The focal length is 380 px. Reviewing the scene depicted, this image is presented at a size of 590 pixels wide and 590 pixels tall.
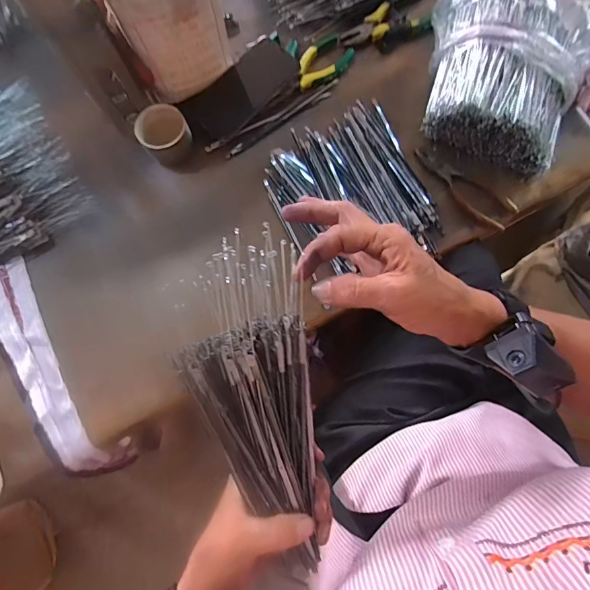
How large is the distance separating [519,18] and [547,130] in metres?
0.14

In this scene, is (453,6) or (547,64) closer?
(547,64)

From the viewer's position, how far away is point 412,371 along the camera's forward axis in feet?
1.48

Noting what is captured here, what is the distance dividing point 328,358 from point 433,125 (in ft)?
2.51

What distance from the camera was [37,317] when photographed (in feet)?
1.65

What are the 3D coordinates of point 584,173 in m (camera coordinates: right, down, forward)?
(0.410, -0.172, 0.524)

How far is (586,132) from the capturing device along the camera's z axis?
0.54 m

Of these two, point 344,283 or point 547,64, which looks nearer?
point 344,283

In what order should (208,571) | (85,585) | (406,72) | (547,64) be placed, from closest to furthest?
(208,571), (547,64), (406,72), (85,585)

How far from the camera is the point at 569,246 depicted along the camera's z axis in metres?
0.60

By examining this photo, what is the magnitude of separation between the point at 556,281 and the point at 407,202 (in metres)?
0.35

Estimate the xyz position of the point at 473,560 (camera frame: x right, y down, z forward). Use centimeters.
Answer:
(10.6, 15.6, 22.0)

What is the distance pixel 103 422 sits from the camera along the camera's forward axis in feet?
1.62

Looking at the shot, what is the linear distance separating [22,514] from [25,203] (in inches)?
34.75

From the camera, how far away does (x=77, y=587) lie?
1063mm

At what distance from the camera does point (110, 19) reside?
0.40 m

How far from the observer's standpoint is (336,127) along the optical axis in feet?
1.72

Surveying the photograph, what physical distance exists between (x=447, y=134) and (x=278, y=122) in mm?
230

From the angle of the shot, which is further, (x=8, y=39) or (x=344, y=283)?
(x=8, y=39)

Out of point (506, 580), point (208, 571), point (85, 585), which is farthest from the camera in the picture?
point (85, 585)

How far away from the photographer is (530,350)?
22.8 cm

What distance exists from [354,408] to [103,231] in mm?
410

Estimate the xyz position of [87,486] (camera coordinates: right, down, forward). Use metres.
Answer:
(-0.572, 0.531, 1.079)
